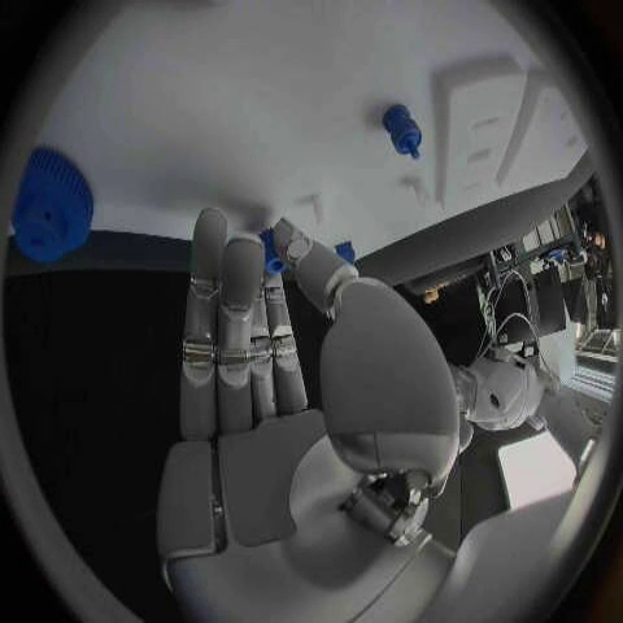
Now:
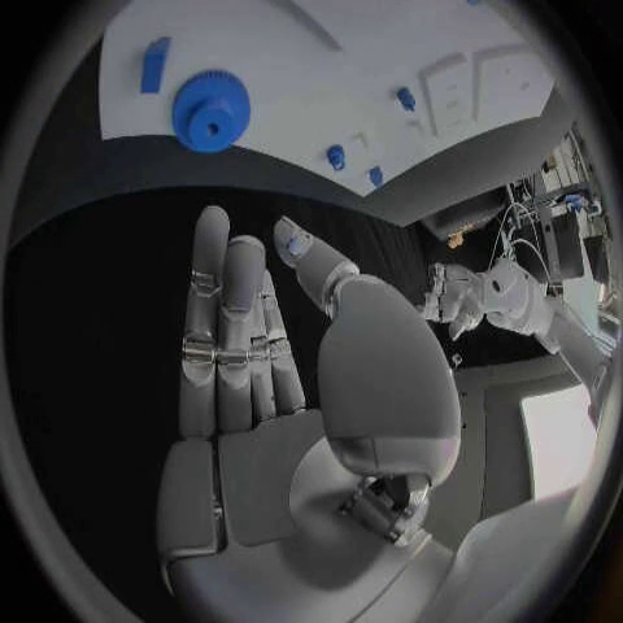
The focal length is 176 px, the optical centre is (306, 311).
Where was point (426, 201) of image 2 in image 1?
[406, 271]
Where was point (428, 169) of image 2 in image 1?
[415, 241]
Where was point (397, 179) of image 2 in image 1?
[372, 256]
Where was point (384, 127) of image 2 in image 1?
[354, 186]
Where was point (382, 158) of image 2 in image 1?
[350, 233]
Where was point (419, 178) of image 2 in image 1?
[402, 251]
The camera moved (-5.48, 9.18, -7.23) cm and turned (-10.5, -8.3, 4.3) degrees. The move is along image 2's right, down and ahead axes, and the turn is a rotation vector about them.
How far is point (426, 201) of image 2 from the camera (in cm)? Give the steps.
Same point in image 1: (406, 271)
Lens distortion: too large to triangulate
Depth by eye ≈ 43.6 cm
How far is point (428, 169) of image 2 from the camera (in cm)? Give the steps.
Same point in image 1: (415, 241)
Lens distortion: too large to triangulate
Depth by eye ≈ 26.5 cm
